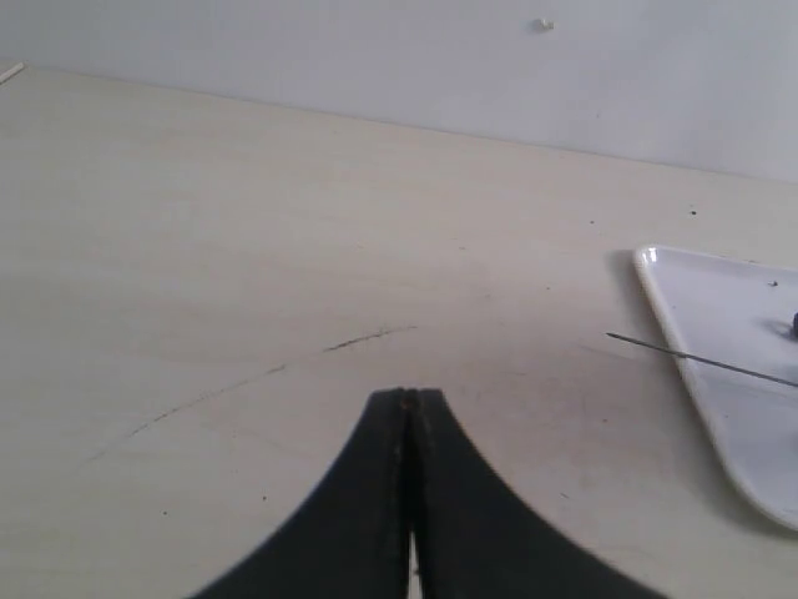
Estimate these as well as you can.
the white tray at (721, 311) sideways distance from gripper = Right: 25 cm
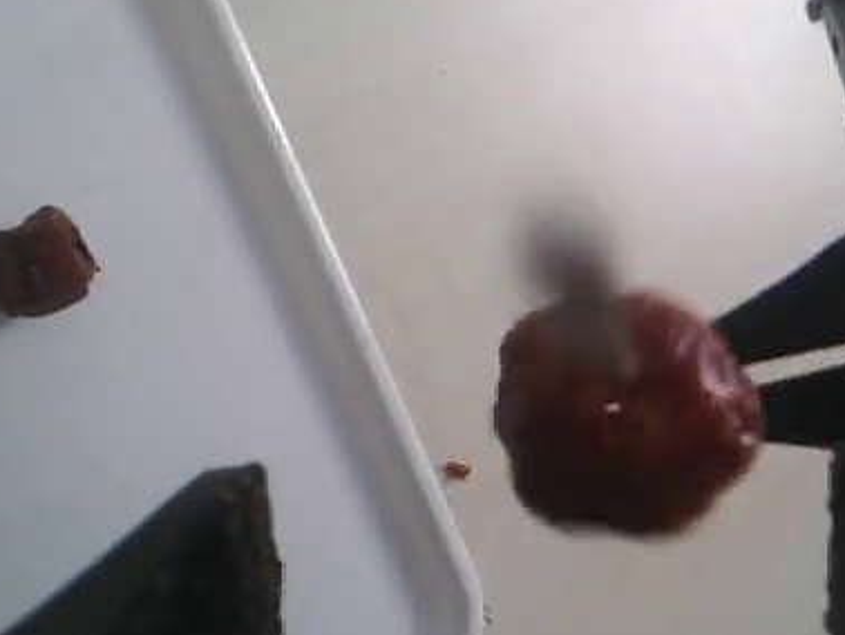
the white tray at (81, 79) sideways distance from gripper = Left: 12 cm
